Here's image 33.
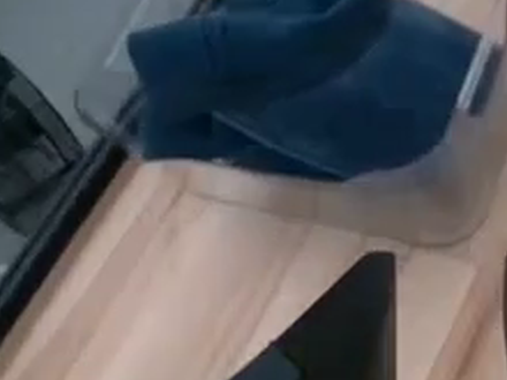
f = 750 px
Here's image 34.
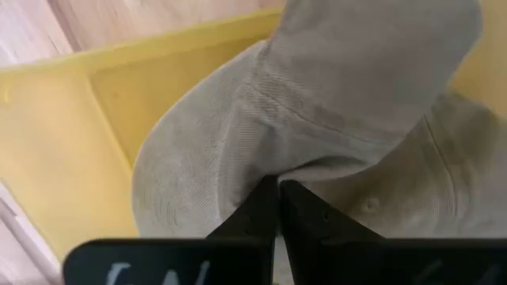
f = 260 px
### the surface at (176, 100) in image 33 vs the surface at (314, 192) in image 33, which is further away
the surface at (314, 192) in image 33

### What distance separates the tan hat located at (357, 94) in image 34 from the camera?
about 9.9 cm

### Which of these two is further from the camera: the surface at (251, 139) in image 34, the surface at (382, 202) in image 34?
the surface at (382, 202) in image 34

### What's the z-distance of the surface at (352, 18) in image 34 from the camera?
about 9.2 cm

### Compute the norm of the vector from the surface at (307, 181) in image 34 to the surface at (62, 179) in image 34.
about 19.9 cm

